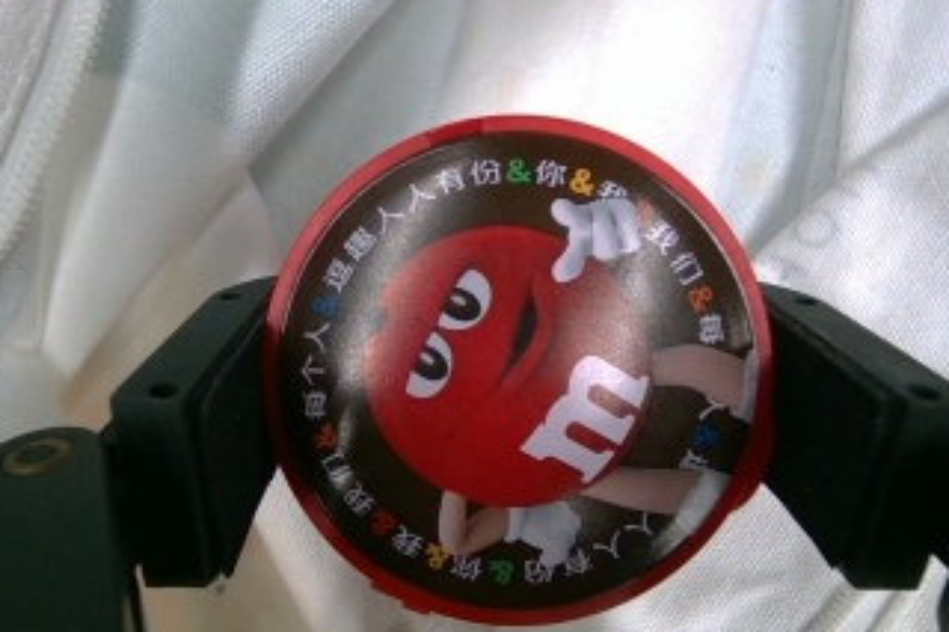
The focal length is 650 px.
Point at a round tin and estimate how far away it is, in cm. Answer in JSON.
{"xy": [520, 342], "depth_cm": 7.2}
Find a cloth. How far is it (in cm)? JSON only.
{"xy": [114, 120], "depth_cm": 11.2}
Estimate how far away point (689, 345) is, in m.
0.07
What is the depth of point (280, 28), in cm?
10.8
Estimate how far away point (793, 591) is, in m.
0.12
